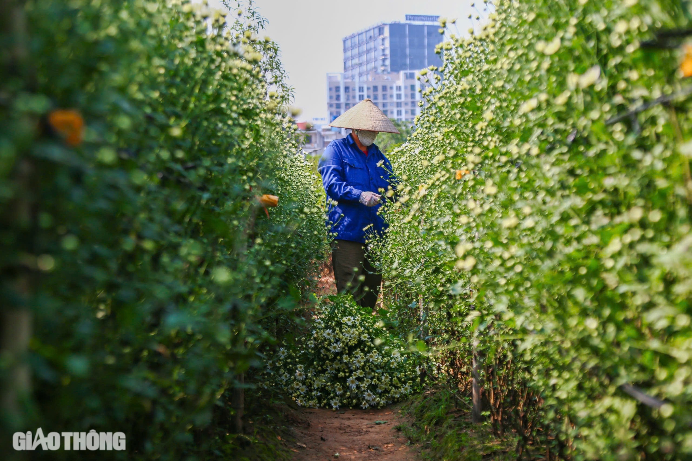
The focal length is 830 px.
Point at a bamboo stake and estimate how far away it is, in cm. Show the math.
Pixel: (476, 386)
Opposite edges: (474, 339), (476, 423)
Size in the image = √((476 − 474)² + (423 − 339)²) = 84 px
Physical size ≈ 38.4 cm
Depth = focal length × physical size ÷ size in the image = 830 × 38.4 ÷ 84 = 379.4 cm
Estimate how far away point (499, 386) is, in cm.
347.6
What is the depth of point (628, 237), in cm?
250.4
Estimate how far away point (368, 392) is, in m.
4.603
